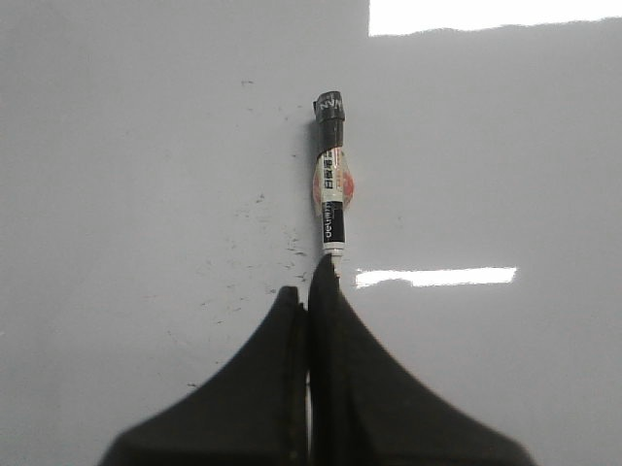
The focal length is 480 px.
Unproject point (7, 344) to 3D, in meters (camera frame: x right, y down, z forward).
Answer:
(-0.209, 0.091, 0.330)

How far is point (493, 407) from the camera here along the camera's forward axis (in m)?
0.31

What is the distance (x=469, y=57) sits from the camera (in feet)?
1.19

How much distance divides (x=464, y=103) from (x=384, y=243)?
0.12 metres

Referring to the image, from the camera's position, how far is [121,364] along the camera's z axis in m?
0.33

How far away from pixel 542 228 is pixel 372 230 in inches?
4.66

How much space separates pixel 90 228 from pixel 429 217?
9.53 inches

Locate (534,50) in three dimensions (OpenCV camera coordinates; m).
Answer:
(0.167, -0.121, 0.361)

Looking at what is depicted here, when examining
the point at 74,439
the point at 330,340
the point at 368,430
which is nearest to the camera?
the point at 368,430

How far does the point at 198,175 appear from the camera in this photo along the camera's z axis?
350 millimetres

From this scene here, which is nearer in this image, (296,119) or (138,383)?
(138,383)

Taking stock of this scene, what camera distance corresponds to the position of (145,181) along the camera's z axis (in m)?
0.35

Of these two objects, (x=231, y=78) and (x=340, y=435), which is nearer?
(x=340, y=435)

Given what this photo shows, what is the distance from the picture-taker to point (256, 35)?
370 millimetres

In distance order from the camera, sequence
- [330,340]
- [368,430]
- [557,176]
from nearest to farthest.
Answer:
[368,430] < [330,340] < [557,176]

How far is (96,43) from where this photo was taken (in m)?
0.37

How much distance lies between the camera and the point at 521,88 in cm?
35.6

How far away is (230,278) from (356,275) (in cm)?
8.8

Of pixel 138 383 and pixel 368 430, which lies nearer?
pixel 368 430

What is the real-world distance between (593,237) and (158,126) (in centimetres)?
32.1

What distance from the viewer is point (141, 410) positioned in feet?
1.04

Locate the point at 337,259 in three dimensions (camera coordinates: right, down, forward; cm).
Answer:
(1.8, 3.4, 33.2)

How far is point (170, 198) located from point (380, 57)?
189 millimetres
